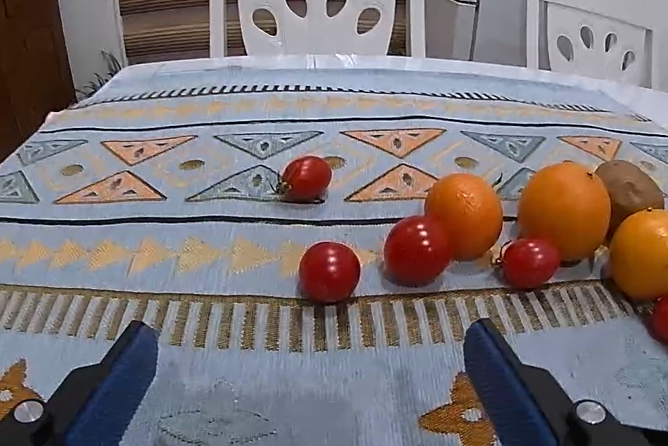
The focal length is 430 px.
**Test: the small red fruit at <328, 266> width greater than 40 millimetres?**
no

